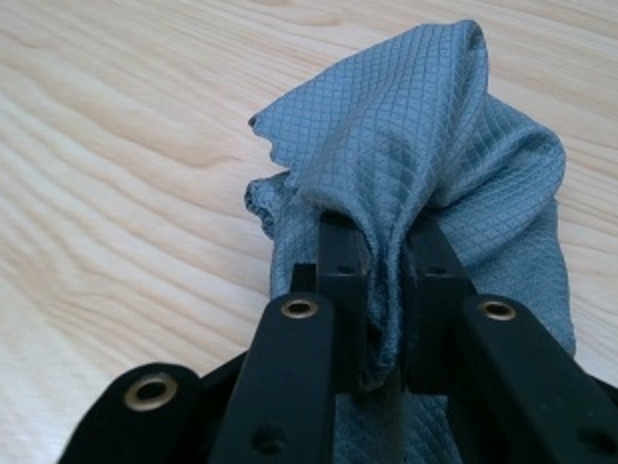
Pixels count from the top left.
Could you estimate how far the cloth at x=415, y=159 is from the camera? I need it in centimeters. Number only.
9.3

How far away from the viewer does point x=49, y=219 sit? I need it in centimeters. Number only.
16.7

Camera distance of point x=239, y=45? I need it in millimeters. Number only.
212

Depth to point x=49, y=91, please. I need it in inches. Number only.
8.1

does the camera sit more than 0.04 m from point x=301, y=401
yep

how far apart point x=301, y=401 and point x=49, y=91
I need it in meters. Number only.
0.212

